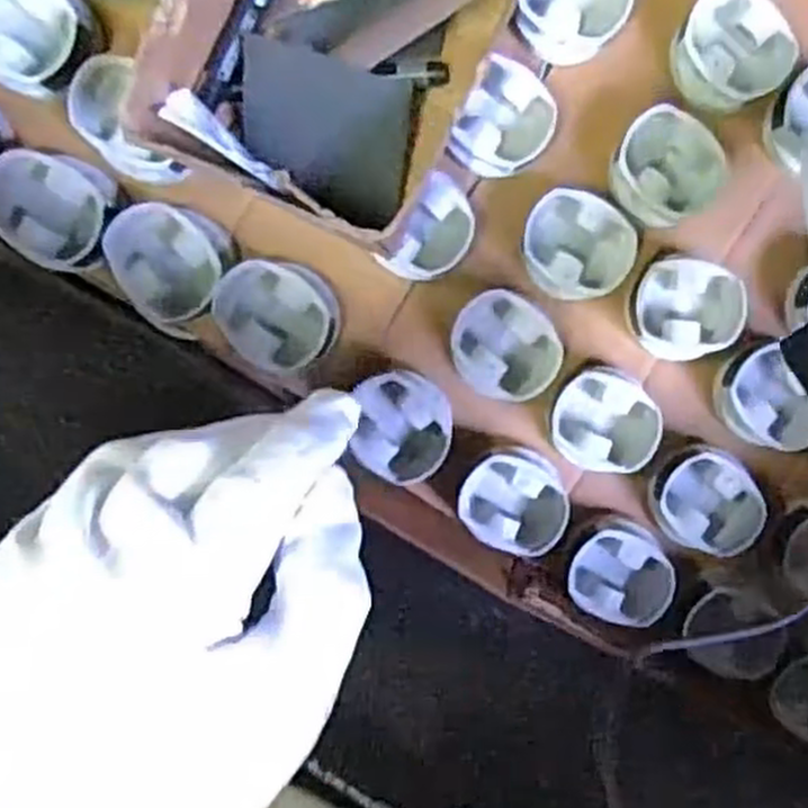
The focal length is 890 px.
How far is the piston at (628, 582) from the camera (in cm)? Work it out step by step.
Endpoints: (566, 576), (677, 576)
True span: about 8.2 cm
Span in the image = 677 - 566 = 111 px
Depth = focal length * true span / span in the image = 890 * 8.2 / 111 = 65.7 cm
